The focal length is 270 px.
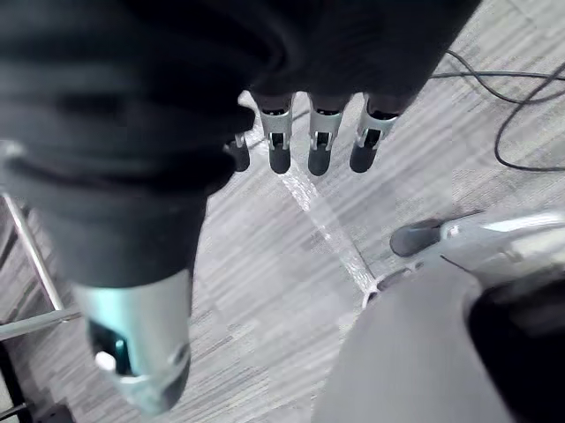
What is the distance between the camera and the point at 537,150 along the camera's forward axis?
456 millimetres

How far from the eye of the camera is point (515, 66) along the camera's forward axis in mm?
460

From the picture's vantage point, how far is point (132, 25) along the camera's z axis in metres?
0.040

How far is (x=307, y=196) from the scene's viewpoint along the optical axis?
0.623 metres

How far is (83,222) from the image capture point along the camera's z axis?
5.3 centimetres

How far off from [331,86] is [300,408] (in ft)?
2.483

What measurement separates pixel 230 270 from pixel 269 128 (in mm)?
604

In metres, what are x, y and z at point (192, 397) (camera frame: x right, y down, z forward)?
(-0.246, 0.522, 0.785)

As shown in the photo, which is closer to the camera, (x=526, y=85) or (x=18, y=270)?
(x=526, y=85)

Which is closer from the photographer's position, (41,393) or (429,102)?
(429,102)

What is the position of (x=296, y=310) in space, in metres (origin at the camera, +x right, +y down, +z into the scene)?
(0.050, 0.218, 0.644)

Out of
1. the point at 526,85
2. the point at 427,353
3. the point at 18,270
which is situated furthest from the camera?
the point at 18,270

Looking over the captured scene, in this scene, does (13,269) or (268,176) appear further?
(13,269)

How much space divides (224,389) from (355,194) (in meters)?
0.633

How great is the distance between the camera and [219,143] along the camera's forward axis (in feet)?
0.197

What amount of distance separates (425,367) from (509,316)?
0.150 feet

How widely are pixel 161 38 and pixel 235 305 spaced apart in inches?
28.36

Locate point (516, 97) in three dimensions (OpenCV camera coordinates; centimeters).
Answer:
(42.2, -21.6, 46.3)

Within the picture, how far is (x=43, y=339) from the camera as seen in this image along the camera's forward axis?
988 mm

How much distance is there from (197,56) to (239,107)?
15mm

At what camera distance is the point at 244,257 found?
0.693 metres

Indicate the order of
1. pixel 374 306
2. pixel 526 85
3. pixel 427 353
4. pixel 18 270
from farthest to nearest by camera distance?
pixel 18 270 > pixel 526 85 > pixel 374 306 > pixel 427 353

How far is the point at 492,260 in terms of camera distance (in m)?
0.127
